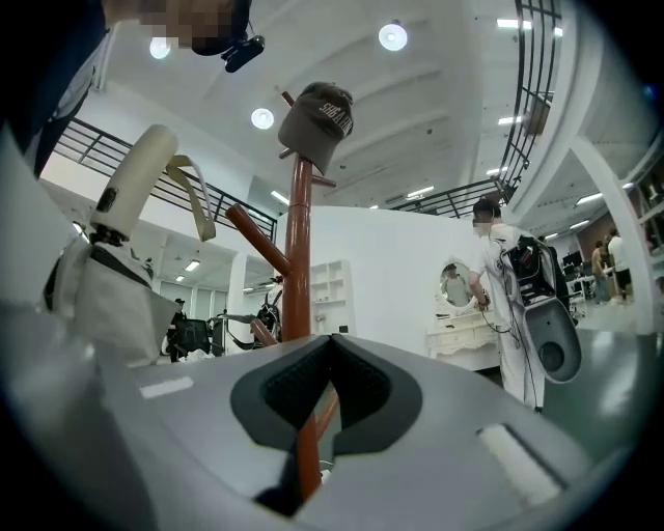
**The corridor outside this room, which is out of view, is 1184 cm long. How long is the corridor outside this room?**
1184 cm

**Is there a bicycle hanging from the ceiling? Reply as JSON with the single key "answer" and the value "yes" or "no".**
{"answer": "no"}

**Need depth of the white dressing table at column 468, row 327 from the camera. A rough figure will do.**
1.3 metres

**Find out if point column 399, row 186 is farther than 10 metres from the camera
Answer yes or no.**
No

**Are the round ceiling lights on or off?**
They are on.

**What is the depth value of the grey baseball cap at column 316, row 121? A rough figure will do.**
0.2 metres

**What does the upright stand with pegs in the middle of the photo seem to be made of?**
It seems to be made of reddish-brown wood.

